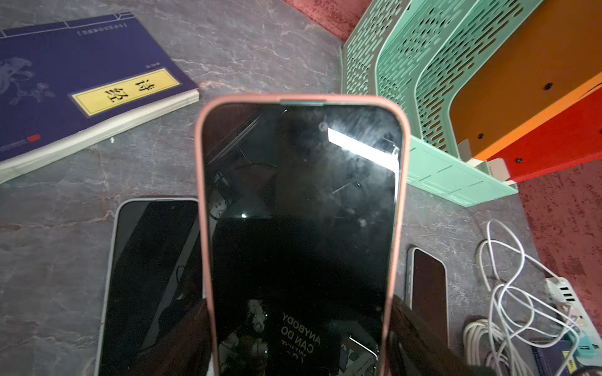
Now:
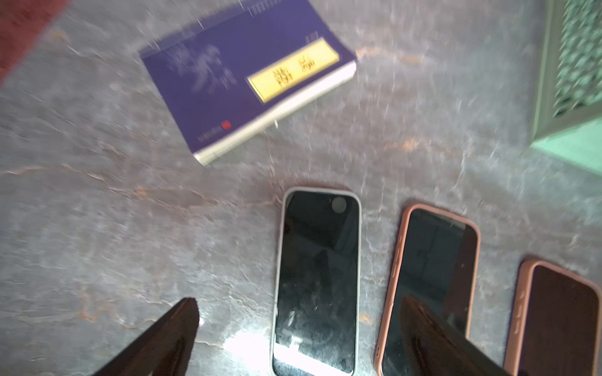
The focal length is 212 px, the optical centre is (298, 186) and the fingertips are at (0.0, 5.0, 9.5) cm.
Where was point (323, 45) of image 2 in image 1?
[164, 73]
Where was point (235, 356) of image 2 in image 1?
out of view
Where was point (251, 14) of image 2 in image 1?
[79, 34]
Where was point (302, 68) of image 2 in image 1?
[139, 89]
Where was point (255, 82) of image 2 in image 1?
[80, 98]
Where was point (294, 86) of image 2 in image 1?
[128, 103]
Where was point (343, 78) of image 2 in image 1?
[187, 101]
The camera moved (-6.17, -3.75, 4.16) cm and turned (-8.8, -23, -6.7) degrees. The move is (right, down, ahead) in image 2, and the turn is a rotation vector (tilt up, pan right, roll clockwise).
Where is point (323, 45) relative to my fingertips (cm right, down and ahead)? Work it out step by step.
In image 1: (164, 73)
Lens distortion: small
With the camera's turn undone = (164, 73) rotated by (8.8, 23, 6.7) degrees = (271, 38)
Parallax in x = 271 − 323 = -52 px
Pixels from centre = 271 − 298 = -27 px
Depth = (focal length × move right − pixels from centre × move ahead) ÷ parallax = (212 × (-6.17) − (-27) × 4.16) ÷ (-52) = (-1308.04 − (-112.32)) ÷ (-52) = -1195.72 ÷ (-52) = 23.0 cm
Right of the camera ≈ 2.7 cm
Down from the camera ≈ -14.3 cm
Offset = (right, down, depth) − fingertips = (2.7, -14.3, 23.0) − (0.0, 5.0, 9.5) = (2.7, -19.3, 13.5) cm
Would the fingertips close on that exact spot? no
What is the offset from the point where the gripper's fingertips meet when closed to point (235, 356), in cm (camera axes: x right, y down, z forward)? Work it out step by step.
In image 1: out of view, so can't triangulate
Estimated depth ≈ 17.6 cm
Right of the camera ≈ -5.3 cm
Down from the camera ≈ 13.3 cm
Offset = (right, down, depth) − fingertips = (-5.3, 13.3, 17.6) − (0.0, 5.0, 9.5) = (-5.3, 8.3, 8.1) cm
Would the fingertips close on that exact spot? no
